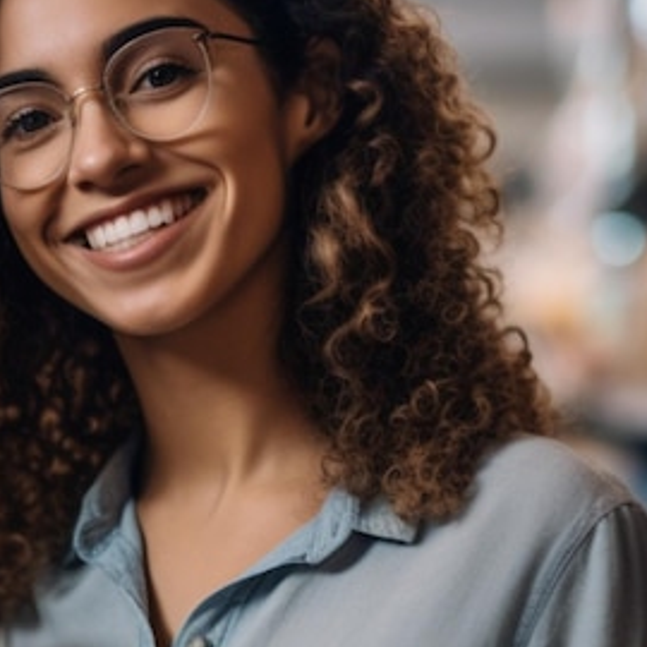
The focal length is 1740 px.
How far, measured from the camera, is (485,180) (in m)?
1.60

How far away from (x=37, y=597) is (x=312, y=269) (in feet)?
1.24

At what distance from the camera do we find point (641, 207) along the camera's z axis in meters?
4.12

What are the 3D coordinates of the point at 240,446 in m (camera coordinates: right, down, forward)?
(-0.07, 0.10, 1.46)

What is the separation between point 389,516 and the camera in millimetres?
1326

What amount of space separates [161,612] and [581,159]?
5855mm

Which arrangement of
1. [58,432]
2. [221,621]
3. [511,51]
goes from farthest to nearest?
[511,51]
[58,432]
[221,621]

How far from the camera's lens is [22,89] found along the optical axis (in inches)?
54.9

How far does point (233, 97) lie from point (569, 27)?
6743 millimetres

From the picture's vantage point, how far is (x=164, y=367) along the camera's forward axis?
4.76 ft

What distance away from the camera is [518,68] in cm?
1331

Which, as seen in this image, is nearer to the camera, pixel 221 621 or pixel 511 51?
pixel 221 621

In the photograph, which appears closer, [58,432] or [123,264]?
[123,264]

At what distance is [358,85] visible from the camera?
1.49 meters

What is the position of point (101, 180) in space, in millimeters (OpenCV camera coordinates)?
(-171, -110, 1342)

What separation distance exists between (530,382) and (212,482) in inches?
11.2

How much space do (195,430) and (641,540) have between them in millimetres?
399

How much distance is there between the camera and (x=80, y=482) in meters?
1.61

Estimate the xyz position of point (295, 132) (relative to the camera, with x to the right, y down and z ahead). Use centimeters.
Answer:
(-2, -16, 148)

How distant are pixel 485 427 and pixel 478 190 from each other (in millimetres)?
276

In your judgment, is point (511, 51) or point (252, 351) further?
point (511, 51)

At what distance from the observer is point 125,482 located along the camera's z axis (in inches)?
59.8

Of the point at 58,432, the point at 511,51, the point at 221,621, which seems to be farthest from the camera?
the point at 511,51
